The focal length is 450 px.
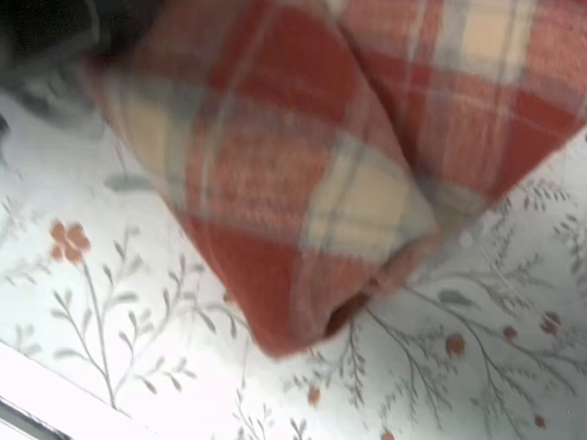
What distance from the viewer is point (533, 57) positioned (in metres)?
0.217

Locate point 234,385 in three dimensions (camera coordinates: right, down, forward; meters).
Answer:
(-0.028, 0.076, 0.226)

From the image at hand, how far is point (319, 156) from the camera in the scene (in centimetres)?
15.9

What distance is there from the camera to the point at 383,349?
23.3 centimetres

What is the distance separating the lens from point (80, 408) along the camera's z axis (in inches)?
8.76

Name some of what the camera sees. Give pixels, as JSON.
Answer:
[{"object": "plaid skirt", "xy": [369, 67]}]

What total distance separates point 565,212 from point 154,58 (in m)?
0.229

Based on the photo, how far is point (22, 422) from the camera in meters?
0.224

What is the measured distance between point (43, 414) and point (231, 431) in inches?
3.45

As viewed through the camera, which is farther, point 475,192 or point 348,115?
point 475,192

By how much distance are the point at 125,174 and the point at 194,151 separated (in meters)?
0.082

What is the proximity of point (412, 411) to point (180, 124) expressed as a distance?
173 mm

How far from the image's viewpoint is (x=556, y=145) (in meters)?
0.221

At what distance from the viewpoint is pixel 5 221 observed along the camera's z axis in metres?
0.229

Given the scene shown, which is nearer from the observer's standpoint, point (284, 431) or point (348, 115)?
point (348, 115)

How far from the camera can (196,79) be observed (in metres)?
0.172

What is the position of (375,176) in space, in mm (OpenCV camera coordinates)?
(29, -14, 157)
